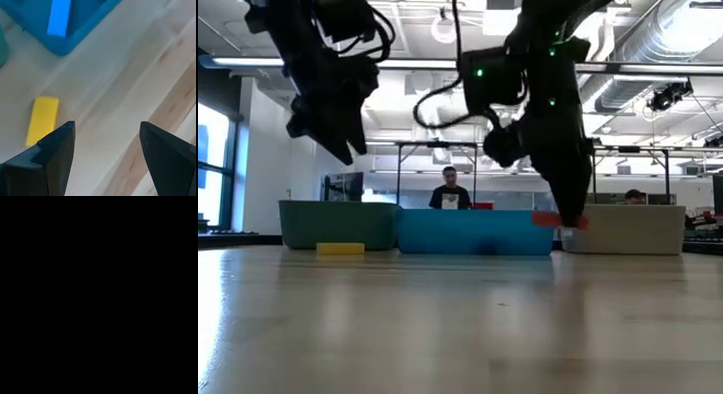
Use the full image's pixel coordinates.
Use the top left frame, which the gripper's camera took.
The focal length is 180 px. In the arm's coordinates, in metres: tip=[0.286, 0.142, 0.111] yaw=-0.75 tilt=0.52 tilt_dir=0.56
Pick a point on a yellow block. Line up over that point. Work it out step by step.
Yellow block: at (43, 120)
Spot straight below the gripper: (89, 128)
Offset right in the picture ≈ -0.057 m
Offset up in the picture ≈ 0.011 m
Picture right, in the arm's axes = (cos(yaw), sin(yaw)) = (cos(-0.75), sin(-0.75)) = (0.732, -0.682)
Picture up, in the arm's axes = (-sin(yaw), cos(yaw)) = (0.682, 0.732)
Move = offset right * picture right + offset up * picture up = -0.057 * (0.732, -0.682) + 0.011 * (0.682, 0.732) = (-0.034, 0.047) m
Goal = tip + move = (0.286, 0.142) + (-0.034, 0.047) = (0.252, 0.189) m
Length of the move = sqrt((-0.034)^2 + 0.047^2) = 0.058 m
Lined up before moving (within 0.02 m)? 0.058 >= 0.02, so no
